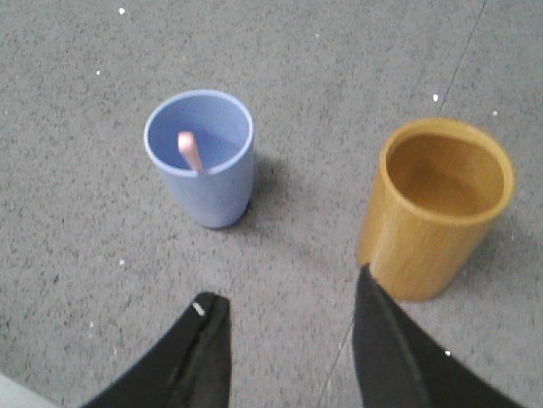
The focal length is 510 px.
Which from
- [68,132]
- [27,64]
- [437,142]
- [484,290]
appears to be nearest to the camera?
[437,142]

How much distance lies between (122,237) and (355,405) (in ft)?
0.765

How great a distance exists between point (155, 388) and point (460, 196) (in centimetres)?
32.9

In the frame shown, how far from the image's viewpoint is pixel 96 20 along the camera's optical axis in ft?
1.933

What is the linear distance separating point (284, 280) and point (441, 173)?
0.493 feet

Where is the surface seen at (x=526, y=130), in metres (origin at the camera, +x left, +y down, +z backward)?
(-0.248, -0.071, -0.492)

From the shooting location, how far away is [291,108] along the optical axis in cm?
51.3

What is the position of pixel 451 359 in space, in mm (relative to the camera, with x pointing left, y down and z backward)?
(-29, 25, -82)

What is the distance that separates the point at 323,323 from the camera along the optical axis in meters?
0.399

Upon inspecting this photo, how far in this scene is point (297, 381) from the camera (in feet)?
1.241

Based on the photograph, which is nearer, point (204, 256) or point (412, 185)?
point (412, 185)

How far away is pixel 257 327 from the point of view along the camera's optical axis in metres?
0.399

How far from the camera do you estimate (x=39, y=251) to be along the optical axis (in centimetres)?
43.9

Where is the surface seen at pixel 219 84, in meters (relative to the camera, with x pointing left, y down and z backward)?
(0.055, -0.126, -0.534)

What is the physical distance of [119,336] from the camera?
15.71 inches

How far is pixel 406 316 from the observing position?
3.84 inches

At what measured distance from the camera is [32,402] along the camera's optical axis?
0.378 metres

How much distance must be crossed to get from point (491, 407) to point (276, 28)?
55.7 cm

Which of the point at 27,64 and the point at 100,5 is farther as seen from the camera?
the point at 100,5

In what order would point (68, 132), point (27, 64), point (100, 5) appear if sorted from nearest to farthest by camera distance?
point (68, 132), point (27, 64), point (100, 5)

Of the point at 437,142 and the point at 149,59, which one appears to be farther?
the point at 149,59

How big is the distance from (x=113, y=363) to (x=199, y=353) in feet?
1.094

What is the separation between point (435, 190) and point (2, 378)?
35.0cm
